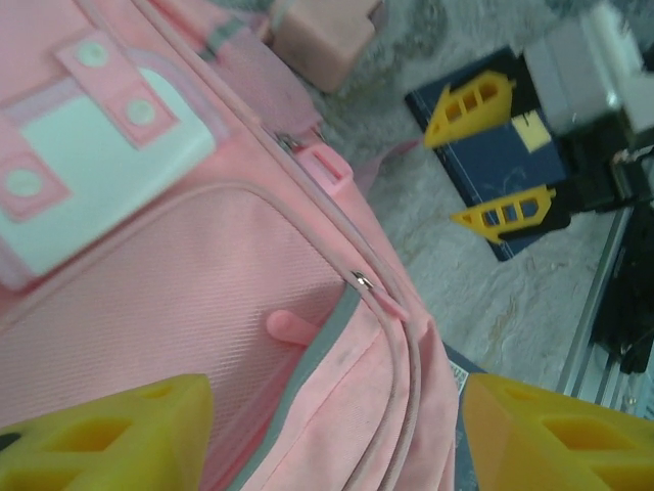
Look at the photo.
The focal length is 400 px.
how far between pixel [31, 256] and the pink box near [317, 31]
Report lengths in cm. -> About 24 centimeters, straight-line.
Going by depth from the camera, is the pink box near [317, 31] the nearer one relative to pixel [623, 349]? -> yes
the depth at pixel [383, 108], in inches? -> The depth is 15 inches.
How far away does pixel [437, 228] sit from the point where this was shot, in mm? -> 365 millimeters, roughly.
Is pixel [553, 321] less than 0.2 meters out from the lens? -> no
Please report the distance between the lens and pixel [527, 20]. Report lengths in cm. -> 49 centimeters, roughly.
